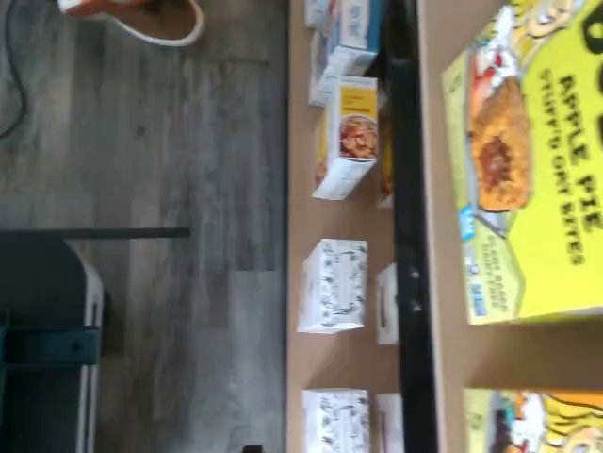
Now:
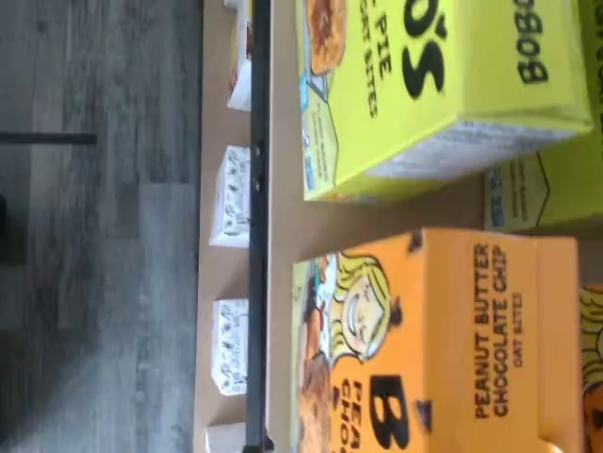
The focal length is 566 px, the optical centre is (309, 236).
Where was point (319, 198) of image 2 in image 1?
[489, 323]
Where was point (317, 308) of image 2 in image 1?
[515, 444]
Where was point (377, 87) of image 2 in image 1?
[582, 238]
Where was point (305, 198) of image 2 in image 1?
[471, 323]
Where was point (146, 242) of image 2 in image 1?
[235, 329]
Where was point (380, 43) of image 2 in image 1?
[584, 200]
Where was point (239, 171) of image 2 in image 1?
[335, 262]
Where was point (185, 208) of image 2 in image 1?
[271, 295]
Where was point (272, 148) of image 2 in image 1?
[435, 274]
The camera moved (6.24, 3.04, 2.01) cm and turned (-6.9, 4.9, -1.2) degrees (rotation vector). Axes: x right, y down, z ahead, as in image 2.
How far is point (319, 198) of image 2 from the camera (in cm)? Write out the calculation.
Same point in image 1: (489, 323)
Lens distortion: small
With the camera's turn undone = (489, 323) rotated by (6.9, -4.9, 1.2) degrees = (434, 256)
Disparity in x = 434 - 319 = 115 px
Pixels from centre = 434 - 309 = 125 px
Depth = (focal length * move right - pixels from centre * move ahead) / disparity = (566 * 6.24 - 125 * 2.01) / 115 = (3531.84 - 251.25) / 115 = 3280.59 / 115 = 28.5 cm
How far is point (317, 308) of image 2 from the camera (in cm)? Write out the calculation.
Same point in image 1: (515, 444)
Lens distortion: small
With the camera's turn undone = (515, 444) rotated by (6.9, -4.9, 1.2) degrees = (452, 369)
Disparity in x = 452 - 317 = 135 px
Pixels from centre = 452 - 309 = 143 px
Depth = (focal length * move right - pixels from centre * move ahead) / disparity = (566 * 6.24 - 143 * 2.01) / 135 = (3531.84 - 287.43) / 135 = 3244.41 / 135 = 24.0 cm
